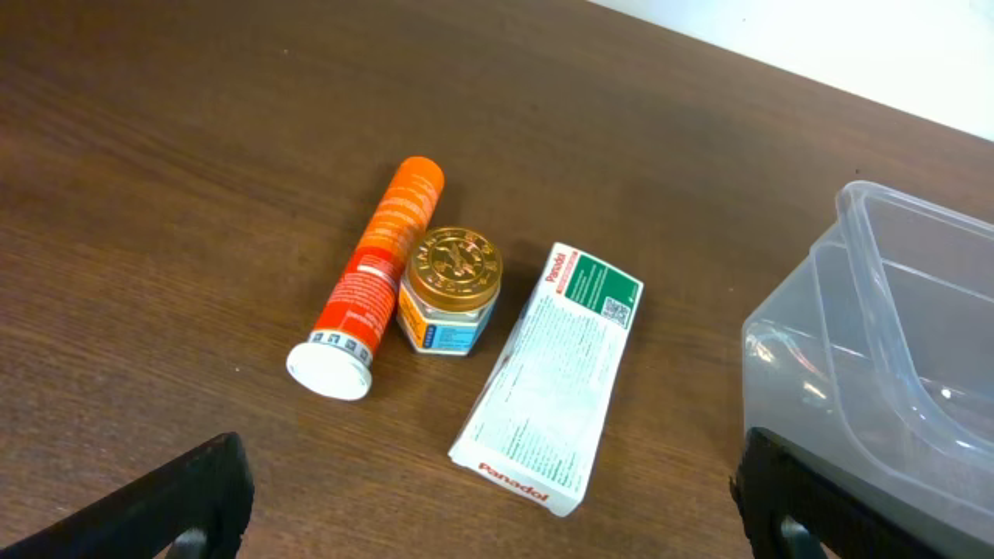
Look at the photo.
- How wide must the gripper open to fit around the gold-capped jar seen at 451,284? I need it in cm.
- ~4.0 cm
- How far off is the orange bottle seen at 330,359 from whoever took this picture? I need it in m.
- ~0.197 m
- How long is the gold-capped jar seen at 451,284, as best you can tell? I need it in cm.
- ~5.7 cm
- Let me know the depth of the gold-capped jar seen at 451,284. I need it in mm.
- ~204 mm
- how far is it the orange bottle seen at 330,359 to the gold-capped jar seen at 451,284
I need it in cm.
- ~5.5 cm
